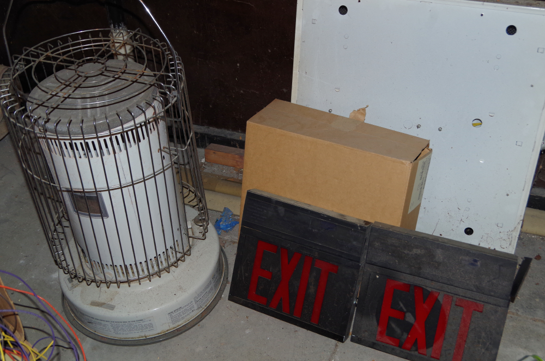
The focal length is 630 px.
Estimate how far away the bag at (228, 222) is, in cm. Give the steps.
Edge pixels: (215, 228), (232, 212)
Actual size ≈ 6.6 cm
Size in pixels = √((232 - 215)² + (228 - 212)²) = 23 px
Distance = focal length × actual size / size in pixels = 630 × 6.6 / 23 = 180.8 cm
